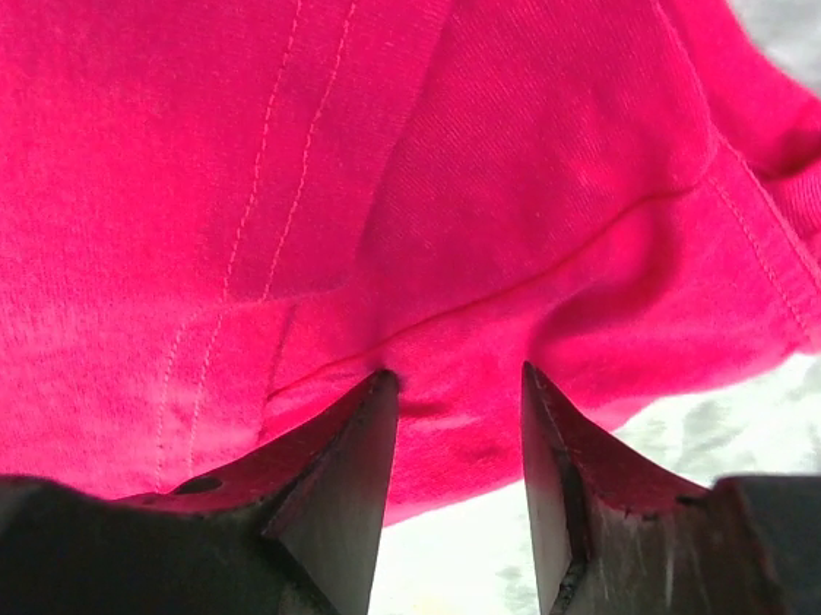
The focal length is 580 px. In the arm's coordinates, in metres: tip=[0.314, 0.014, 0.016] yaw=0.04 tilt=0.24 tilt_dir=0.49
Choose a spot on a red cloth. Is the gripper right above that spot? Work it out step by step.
Red cloth: at (288, 180)
Where the gripper would land: (457, 381)
Error right in the image ~ -0.029 m
Error up in the image ~ 0.061 m
Image right, in the arm's axes = (cos(yaw), sin(yaw)) = (cos(0.04), sin(0.04)) = (0.999, 0.040)
Image up, in the arm's axes = (-sin(yaw), cos(yaw)) = (-0.040, 0.999)
Move = error right * image right + error up * image up = -0.029 * (0.999, 0.040) + 0.061 * (-0.040, 0.999) = (-0.031, 0.060) m
Target = tip + move = (0.314, 0.014) + (-0.031, 0.060) = (0.283, 0.074) m
Distance to move = sqrt((-0.031)**2 + 0.060**2) = 0.068 m
Lined up (within 0.02 m)? 0.068 >= 0.02, so no
